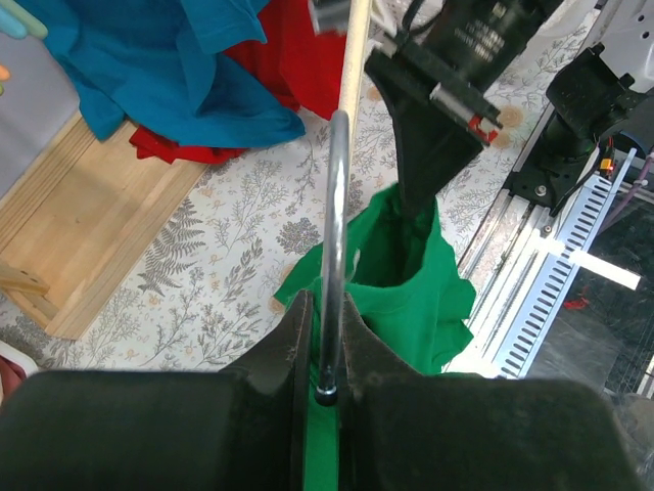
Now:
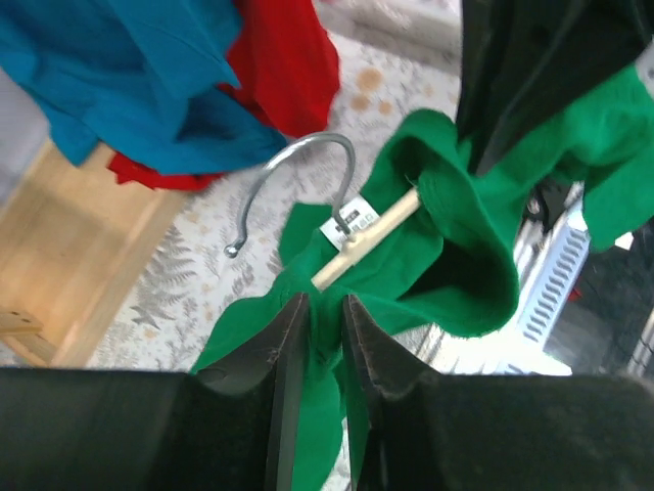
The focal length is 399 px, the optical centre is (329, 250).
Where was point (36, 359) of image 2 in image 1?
[40, 315]
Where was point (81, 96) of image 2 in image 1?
[113, 73]
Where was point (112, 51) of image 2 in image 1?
[148, 29]
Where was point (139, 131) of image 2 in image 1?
[164, 106]
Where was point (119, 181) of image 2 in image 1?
[139, 156]
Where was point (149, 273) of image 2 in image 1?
[160, 242]
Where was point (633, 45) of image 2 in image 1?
moved
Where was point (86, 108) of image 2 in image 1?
[116, 85]
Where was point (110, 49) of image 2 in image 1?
[147, 27]
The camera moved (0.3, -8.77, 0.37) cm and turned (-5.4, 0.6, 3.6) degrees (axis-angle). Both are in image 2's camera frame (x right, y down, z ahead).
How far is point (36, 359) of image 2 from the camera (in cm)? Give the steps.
Match in image 1: (40, 315)
Lens distortion: small
Without the rotation = (40, 315) rotated by (5.4, -0.6, -3.6) degrees = (41, 295)
Shift in y = 295 - 359 = -64 px
Pixels from centre = 295 - 250 = 45 px
Depth = (focal length * move down - pixels from centre * move ahead) / shift = (399 * (-8.77) - 45 * 0.37) / (-64) = (-3499.23 - 16.65) / (-64) = -3515.88 / (-64) = 54.9 cm
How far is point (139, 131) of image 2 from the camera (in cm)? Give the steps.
Match in image 1: (164, 106)
Lens distortion: small
Without the rotation = (164, 106) rotated by (5.4, -0.6, -3.6) degrees = (142, 73)
Shift in y = 73 - 131 = -58 px
Pixels from centre = 73 - 250 = -177 px
Depth = (focal length * move down - pixels from centre * move ahead) / shift = (399 * (-8.77) - (-177) * 0.37) / (-58) = (-3499.23 - (-65.49)) / (-58) = -3433.74 / (-58) = 59.2 cm
